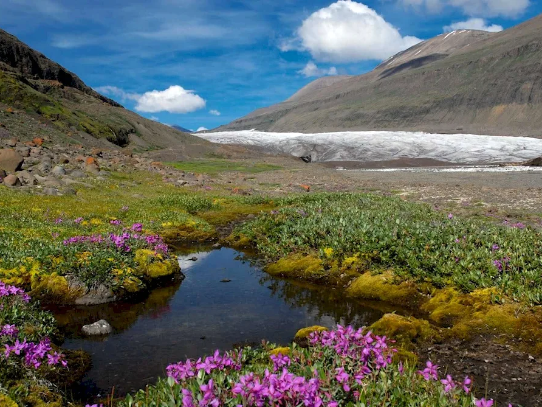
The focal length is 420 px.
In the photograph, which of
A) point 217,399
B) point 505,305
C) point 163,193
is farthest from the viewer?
point 163,193

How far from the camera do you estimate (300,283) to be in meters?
12.5

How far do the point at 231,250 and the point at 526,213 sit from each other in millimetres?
14317

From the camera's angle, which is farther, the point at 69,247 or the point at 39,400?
the point at 69,247

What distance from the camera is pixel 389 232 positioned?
12958mm

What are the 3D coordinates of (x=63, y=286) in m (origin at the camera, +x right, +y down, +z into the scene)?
(-5.07, 2.04, 10.38)

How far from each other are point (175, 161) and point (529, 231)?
63405mm

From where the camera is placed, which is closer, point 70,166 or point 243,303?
point 243,303

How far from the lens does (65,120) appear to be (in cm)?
7056

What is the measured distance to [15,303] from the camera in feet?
25.7

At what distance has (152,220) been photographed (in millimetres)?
18841

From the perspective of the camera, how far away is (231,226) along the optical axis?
20272 millimetres

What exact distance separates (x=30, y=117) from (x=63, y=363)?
6470 centimetres

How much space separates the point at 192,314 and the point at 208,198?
16.4 m

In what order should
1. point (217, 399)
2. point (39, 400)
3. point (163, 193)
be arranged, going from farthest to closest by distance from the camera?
point (163, 193) → point (39, 400) → point (217, 399)

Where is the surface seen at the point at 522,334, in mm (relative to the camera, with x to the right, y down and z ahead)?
(4824, 2520, 7921)

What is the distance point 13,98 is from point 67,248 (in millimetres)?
66187

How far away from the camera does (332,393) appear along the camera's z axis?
4.08 meters

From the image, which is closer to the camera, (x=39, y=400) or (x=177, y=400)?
(x=177, y=400)

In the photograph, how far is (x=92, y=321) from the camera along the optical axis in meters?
9.36

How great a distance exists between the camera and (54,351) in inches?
255

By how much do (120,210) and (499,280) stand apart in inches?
641

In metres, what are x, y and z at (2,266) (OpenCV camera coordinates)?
(-6.46, 1.51, 10.26)
